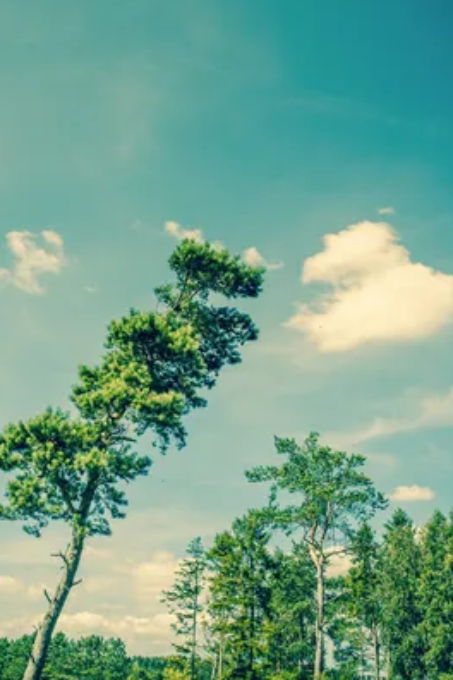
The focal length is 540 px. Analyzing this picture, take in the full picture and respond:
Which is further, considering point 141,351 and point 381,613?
point 381,613

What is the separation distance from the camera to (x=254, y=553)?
102 ft

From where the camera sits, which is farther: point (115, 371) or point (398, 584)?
point (398, 584)

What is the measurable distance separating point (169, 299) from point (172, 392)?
3.35 meters

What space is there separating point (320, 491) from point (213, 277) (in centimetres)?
1320

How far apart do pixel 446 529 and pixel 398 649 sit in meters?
9.80

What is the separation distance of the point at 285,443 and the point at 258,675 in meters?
13.8

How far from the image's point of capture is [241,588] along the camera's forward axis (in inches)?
1166

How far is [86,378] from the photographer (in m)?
13.8

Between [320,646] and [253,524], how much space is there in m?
8.20

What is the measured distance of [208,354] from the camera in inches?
634

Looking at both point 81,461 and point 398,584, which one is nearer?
point 81,461

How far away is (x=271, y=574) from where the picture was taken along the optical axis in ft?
102

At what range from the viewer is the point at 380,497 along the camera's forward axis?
986 inches

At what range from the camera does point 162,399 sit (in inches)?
524

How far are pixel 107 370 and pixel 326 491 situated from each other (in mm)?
14476

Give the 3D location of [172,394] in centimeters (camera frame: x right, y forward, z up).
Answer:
(-140, 1355, -142)

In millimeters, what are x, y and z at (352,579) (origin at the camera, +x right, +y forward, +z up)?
(5584, 24136, -10777)

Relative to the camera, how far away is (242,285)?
15.9m

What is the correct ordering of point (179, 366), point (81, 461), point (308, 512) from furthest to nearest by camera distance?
point (308, 512) > point (179, 366) > point (81, 461)

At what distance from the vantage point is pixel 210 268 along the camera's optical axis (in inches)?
611

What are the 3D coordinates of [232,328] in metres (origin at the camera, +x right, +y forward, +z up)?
(0.14, 16.00, 0.28)

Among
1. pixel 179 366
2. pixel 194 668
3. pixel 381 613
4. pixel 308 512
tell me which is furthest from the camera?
pixel 194 668
